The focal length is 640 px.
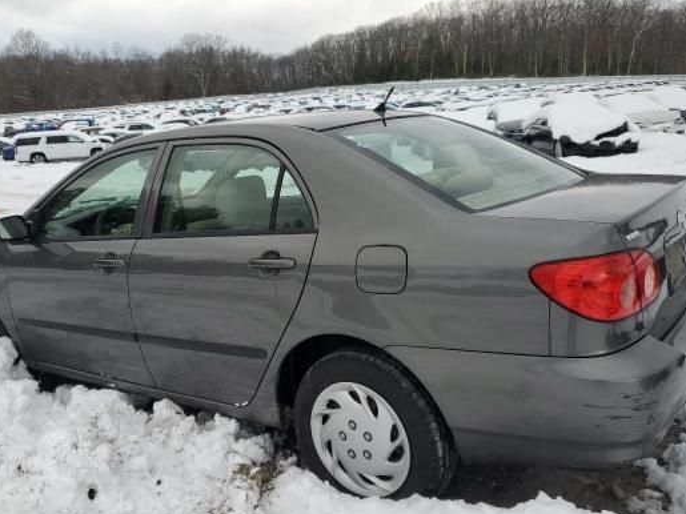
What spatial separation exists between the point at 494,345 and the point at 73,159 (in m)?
31.1

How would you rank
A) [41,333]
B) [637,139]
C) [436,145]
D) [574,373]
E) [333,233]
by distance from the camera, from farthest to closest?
[637,139]
[41,333]
[436,145]
[333,233]
[574,373]

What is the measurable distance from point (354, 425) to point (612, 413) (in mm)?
970

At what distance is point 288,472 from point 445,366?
101cm

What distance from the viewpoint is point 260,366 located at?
2.79 metres

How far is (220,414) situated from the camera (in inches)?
128

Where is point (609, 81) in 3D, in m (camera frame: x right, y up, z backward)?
(30.18, 19.86, -72.65)

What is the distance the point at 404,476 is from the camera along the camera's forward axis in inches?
98.1

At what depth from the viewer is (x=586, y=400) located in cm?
207

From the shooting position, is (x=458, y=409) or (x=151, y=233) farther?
(x=151, y=233)

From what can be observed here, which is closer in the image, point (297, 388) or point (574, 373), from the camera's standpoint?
point (574, 373)

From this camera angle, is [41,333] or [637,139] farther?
[637,139]

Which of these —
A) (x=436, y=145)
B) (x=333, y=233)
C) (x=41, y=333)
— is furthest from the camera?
(x=41, y=333)

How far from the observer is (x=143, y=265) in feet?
10.1

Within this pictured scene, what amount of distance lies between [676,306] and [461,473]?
45.7 inches

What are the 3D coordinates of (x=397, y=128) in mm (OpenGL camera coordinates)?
(267, 631, -3133)

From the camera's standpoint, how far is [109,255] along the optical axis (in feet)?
10.6

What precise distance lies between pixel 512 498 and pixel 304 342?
3.60ft

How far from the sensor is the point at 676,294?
248 cm

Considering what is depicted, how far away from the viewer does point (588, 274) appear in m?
2.06

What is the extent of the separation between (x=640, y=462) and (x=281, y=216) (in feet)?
6.29

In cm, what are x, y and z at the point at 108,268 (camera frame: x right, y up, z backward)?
(-119, -6, -322)

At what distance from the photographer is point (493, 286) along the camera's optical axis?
7.10 ft
